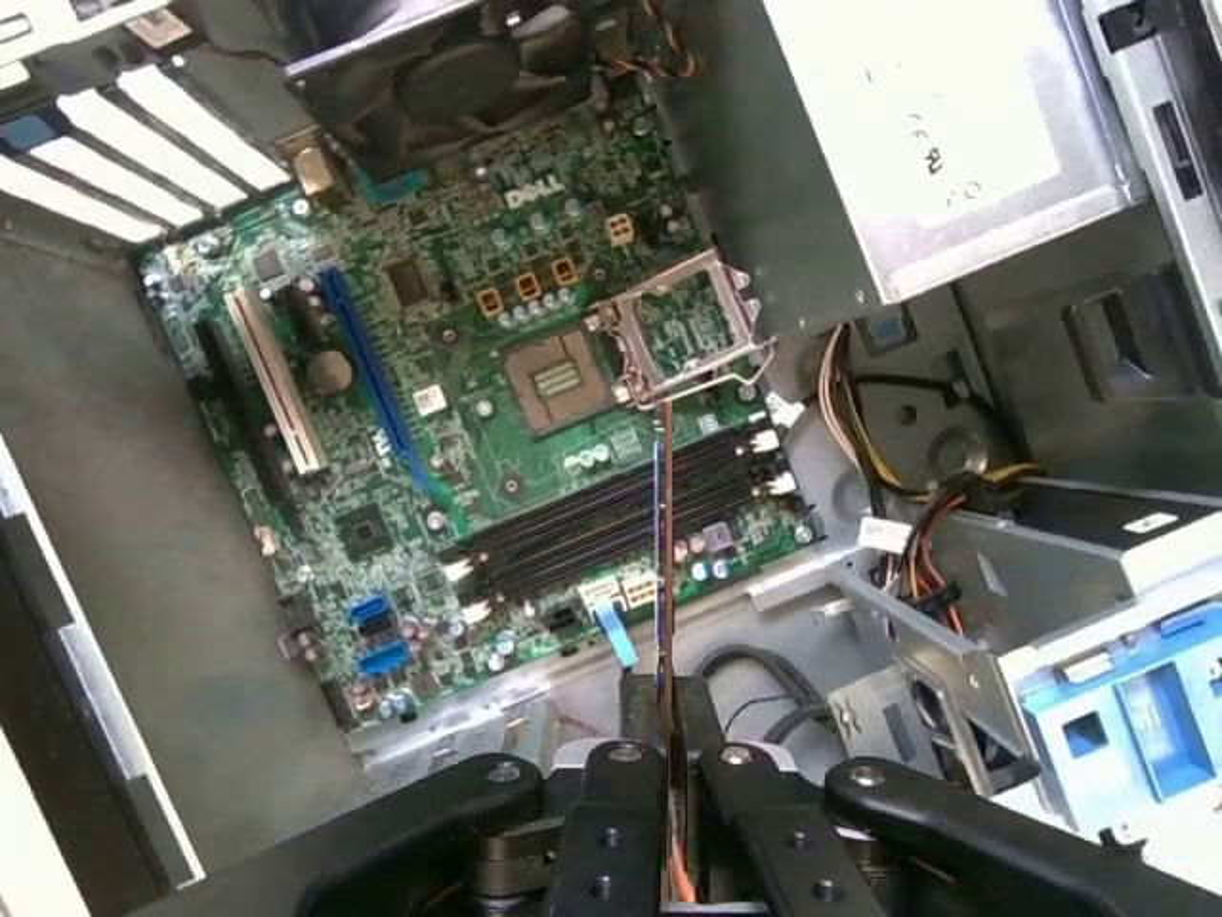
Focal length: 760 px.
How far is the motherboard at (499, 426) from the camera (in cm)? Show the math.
Real span: about 22.2 cm
Endpoints: (410, 194), (583, 644)
Apparent span = sqrt((583 - 410)^2 + (644 - 194)^2) = 482 px
Distance from the camera = focal length * real span / apparent span = 760 * 22.2 / 482 = 35.0 cm
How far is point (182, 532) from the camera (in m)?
0.301
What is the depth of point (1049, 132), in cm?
20.8
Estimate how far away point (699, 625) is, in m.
0.372
